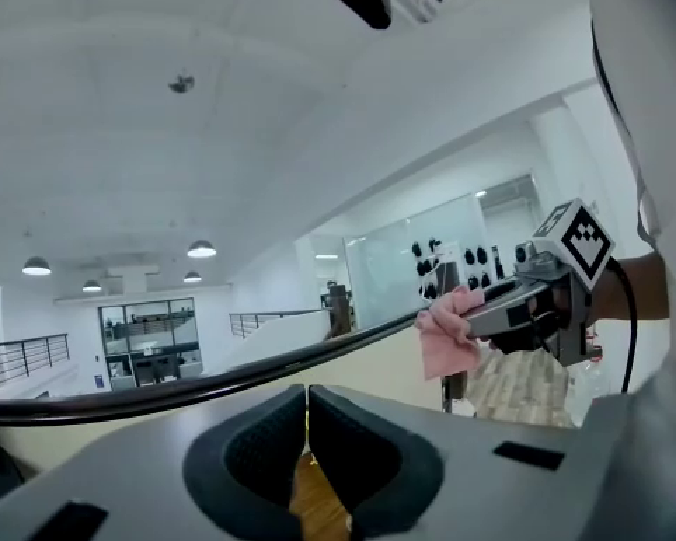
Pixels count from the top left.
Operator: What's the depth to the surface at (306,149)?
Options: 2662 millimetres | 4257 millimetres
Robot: 2662 millimetres
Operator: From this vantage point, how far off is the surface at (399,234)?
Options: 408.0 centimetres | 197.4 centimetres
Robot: 408.0 centimetres
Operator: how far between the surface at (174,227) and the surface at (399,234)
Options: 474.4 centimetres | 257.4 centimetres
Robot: 474.4 centimetres
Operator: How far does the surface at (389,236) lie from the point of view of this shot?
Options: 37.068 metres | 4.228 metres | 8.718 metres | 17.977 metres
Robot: 4.228 metres
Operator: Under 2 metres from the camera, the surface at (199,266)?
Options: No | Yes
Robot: No
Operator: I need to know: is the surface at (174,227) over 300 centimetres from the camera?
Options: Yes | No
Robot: Yes
